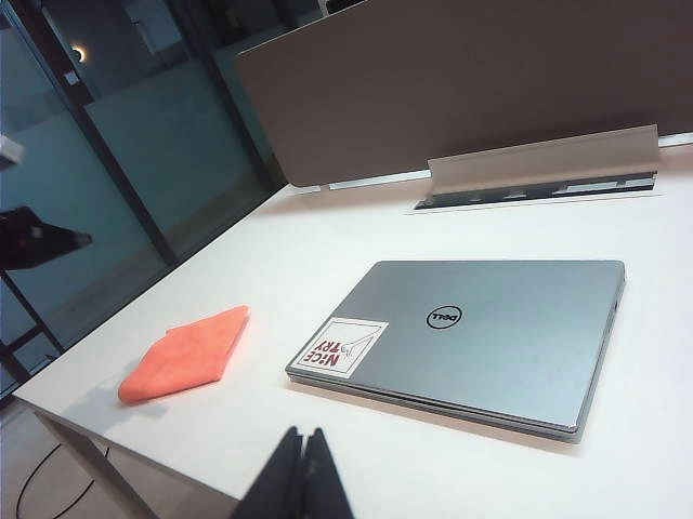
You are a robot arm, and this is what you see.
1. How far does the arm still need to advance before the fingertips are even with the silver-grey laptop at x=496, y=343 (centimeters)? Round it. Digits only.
31
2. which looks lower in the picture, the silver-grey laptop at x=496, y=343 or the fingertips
the fingertips
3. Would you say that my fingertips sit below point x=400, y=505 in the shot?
no
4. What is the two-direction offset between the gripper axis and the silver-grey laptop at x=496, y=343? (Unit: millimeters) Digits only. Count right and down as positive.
(143, 242)
